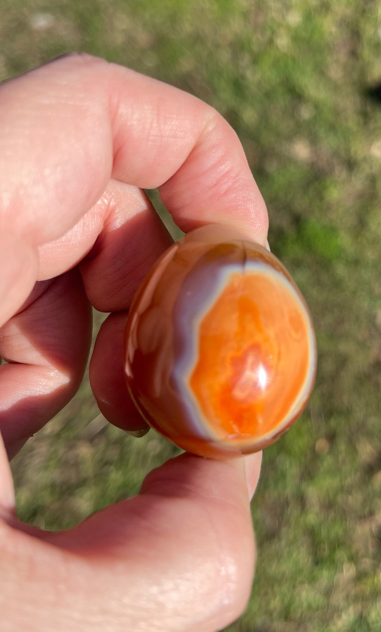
Question: What distance is the carnelian egg from the camera at? Roughly is fine. Spell it out.
Answer: Twelve centimetres

Question: Guess how far the surface at (x=197, y=317) is from the lens. Roughly is fine. Spell it out.
Answer: Twelve centimetres

Question: What is the depth value of the surface at (x=272, y=354)? Roughly is fine. Spell it out.
Answer: Twelve centimetres

Question: What depth does the camera see the surface at (x=5, y=172) at? Roughly is fine. Spell it out.
Answer: Twelve centimetres

